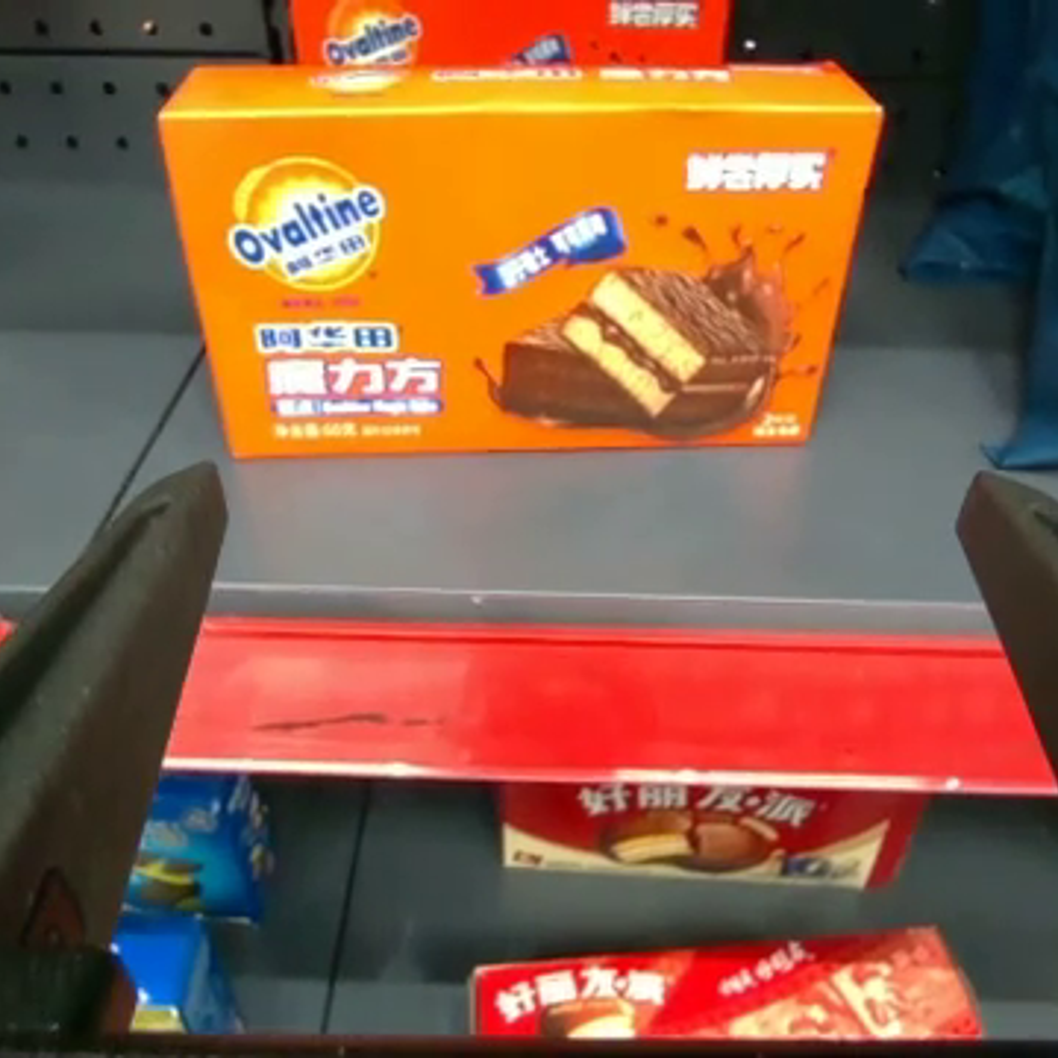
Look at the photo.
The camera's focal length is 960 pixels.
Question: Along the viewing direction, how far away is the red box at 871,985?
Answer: about 50.0 cm

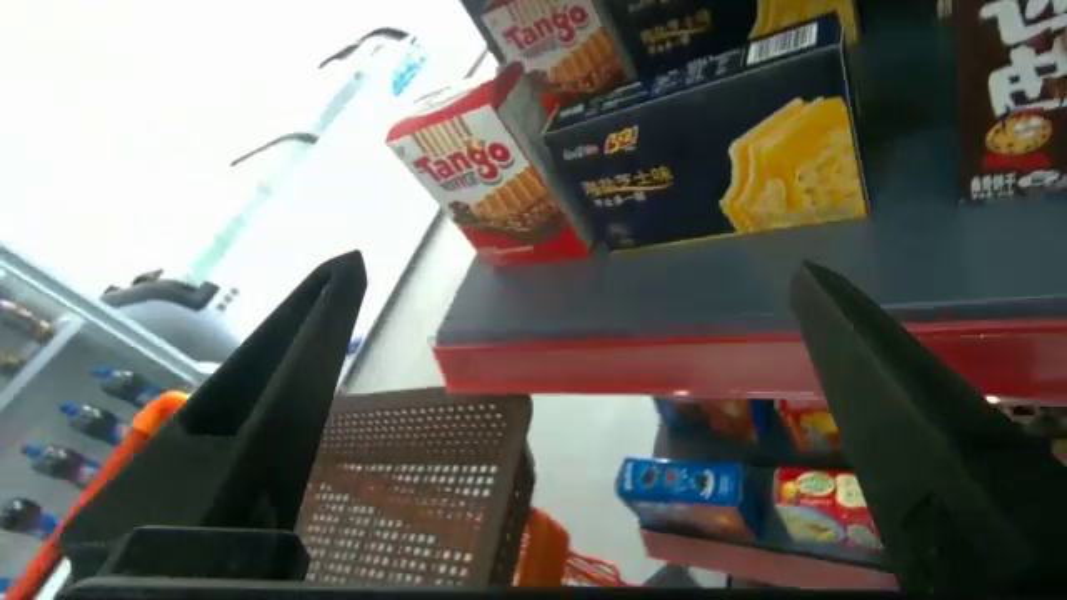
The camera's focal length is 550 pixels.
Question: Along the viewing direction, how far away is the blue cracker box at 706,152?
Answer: about 30.0 cm

